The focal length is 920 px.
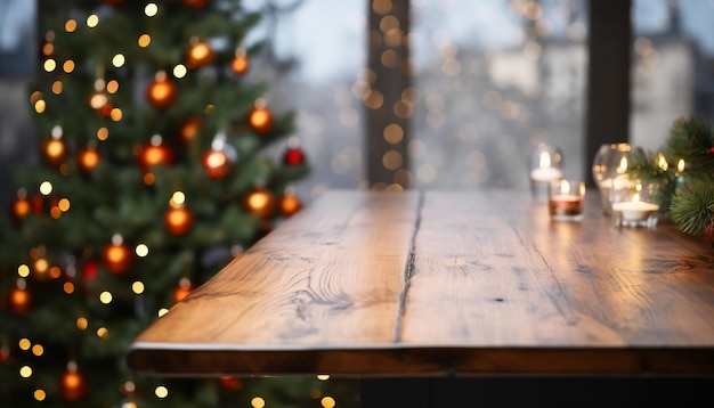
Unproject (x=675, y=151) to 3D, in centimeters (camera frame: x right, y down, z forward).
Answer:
(60, -10, 173)

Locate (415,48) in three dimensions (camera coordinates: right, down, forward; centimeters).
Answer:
(23, -61, 362)

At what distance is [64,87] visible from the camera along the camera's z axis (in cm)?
303

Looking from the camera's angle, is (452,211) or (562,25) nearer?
(452,211)

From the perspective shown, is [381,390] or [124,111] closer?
[381,390]

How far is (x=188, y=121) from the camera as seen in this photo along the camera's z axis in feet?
9.86

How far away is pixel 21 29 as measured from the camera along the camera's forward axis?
11.7ft

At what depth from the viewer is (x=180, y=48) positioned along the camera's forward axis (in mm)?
2980

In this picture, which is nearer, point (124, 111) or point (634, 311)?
point (634, 311)

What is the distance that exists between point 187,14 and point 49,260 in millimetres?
928

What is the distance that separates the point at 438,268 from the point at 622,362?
462 millimetres

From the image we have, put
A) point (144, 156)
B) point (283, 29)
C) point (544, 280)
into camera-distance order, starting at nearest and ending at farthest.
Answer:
point (544, 280) → point (144, 156) → point (283, 29)

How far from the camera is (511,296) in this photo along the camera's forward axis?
1093 mm

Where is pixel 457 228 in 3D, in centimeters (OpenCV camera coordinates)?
(19, 5, 177)

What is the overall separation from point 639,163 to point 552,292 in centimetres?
73

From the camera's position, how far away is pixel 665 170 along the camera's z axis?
69.3 inches

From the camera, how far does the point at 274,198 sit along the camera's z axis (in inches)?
122

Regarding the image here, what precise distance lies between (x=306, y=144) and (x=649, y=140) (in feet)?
4.45

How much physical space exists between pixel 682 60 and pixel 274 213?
170 centimetres

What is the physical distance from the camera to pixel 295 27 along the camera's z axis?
3.54m

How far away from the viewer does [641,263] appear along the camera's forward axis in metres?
1.32

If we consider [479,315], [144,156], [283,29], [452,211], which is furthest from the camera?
[283,29]

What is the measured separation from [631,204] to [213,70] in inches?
79.1
